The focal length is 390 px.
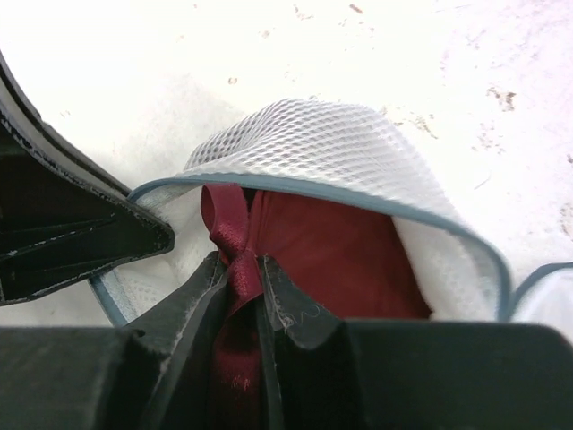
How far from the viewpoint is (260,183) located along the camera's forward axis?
146mm

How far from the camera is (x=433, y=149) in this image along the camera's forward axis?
26.6 cm

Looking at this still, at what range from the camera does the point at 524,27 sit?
29.3cm

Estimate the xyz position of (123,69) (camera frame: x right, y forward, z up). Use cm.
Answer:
(-12.4, 28.4, 11.1)

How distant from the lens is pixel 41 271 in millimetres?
155

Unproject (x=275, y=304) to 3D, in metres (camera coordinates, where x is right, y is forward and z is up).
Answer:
(-0.003, 0.093, -0.021)

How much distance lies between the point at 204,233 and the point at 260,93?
0.109 metres

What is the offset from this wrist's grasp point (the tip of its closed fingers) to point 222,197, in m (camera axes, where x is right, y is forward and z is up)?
(-0.005, -0.010, 0.024)

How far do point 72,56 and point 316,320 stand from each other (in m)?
0.305

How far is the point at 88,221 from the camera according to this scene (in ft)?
0.523

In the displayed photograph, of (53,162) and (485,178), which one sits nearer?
(53,162)

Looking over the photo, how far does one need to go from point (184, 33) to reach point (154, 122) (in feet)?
0.257

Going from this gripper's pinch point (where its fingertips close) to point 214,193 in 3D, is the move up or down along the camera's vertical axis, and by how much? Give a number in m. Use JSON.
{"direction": "up", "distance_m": 0.026}

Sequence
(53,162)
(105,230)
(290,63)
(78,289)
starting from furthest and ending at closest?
(290,63) → (78,289) → (105,230) → (53,162)

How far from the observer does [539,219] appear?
0.830ft

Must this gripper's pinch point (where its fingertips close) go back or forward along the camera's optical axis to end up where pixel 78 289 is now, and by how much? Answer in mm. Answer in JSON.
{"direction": "forward", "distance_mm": 90}

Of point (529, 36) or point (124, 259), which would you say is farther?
point (529, 36)

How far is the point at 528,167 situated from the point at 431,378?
274mm

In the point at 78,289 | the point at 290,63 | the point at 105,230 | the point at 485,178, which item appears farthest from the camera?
the point at 290,63

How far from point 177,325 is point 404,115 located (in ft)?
0.782

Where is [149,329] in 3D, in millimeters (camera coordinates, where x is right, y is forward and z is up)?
(-27, 74, -22)

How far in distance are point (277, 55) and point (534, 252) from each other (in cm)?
21.4

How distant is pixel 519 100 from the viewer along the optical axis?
0.276 m

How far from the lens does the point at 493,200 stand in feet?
0.841

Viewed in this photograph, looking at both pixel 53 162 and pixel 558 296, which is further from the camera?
pixel 558 296

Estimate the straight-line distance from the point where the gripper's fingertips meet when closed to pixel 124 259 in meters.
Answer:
0.067

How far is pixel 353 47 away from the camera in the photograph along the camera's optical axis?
28.8cm
